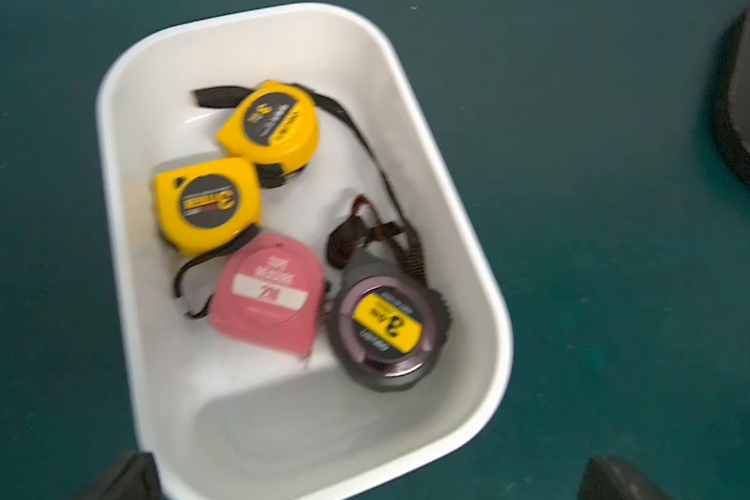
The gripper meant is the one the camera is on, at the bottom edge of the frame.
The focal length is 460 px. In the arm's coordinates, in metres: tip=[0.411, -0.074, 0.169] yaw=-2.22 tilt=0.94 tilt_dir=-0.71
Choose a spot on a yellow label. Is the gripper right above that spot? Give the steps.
Yellow label: pixel (380, 316)
Spot straight below the gripper: (351, 480)
Offset right in the image ≈ 0.015 m
Offset up in the image ≈ 0.070 m
Image right, in the arm's axes = (cos(yaw), sin(yaw)) = (cos(-2.22), sin(-2.22)) = (-0.605, -0.797)
Image up, in the arm's axes = (-sin(yaw), cos(yaw)) = (0.797, -0.605)
Move = offset right × image right + offset up × image up = 0.015 × (-0.605, -0.797) + 0.070 × (0.797, -0.605) = (0.047, -0.054) m
Goal = tip + move = (0.411, -0.074) + (0.047, -0.054) = (0.458, -0.128) m
Distance to move = √(0.047² + (-0.054)²) = 0.072 m
Lined up (within 0.02 m)? 0.072 ≥ 0.02, so no
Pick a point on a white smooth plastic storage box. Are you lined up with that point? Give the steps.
White smooth plastic storage box: pixel (265, 436)
Spot straight below the gripper: (351, 480)
Offset right in the image ≈ -0.043 m
Offset up in the image ≈ 0.019 m
Image right, in the arm's axes = (cos(yaw), sin(yaw)) = (cos(-2.22), sin(-2.22)) = (-0.605, -0.797)
Image up, in the arm's axes = (-sin(yaw), cos(yaw)) = (0.797, -0.605)
Move = offset right × image right + offset up × image up = -0.043 × (-0.605, -0.797) + 0.019 × (0.797, -0.605) = (0.041, 0.023) m
Goal = tip + move = (0.411, -0.074) + (0.041, 0.023) = (0.452, -0.051) m
Distance to move = √(0.041² + 0.023²) = 0.047 m
Lined up (within 0.02 m)? 0.047 ≥ 0.02, so no
